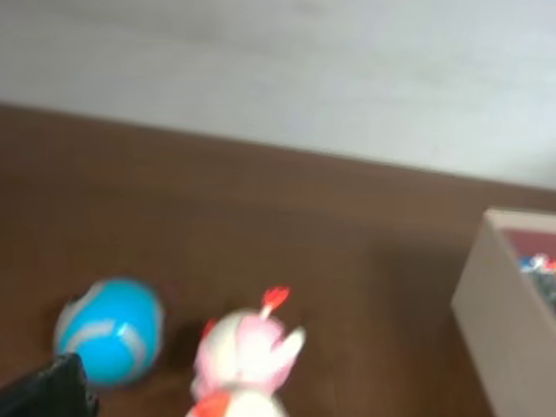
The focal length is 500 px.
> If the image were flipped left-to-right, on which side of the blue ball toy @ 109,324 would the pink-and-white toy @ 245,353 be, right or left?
left
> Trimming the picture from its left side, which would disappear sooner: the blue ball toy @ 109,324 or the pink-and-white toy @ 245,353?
the blue ball toy
